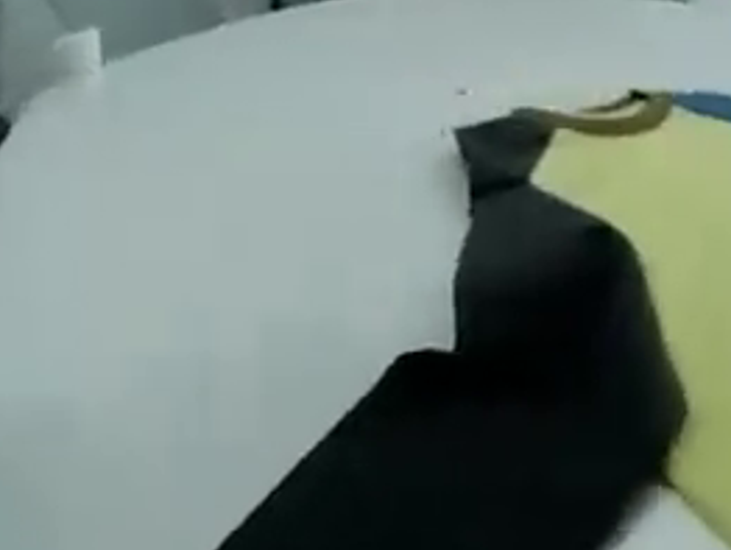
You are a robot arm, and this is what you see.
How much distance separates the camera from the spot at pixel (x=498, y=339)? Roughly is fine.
0.21 m
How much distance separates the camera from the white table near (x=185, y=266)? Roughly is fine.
0.32 m
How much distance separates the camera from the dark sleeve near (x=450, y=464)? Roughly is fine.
0.19 m
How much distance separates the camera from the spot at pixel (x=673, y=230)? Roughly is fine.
0.28 m
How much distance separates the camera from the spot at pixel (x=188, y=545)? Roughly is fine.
0.18 m
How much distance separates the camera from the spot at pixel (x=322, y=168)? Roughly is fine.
0.39 m
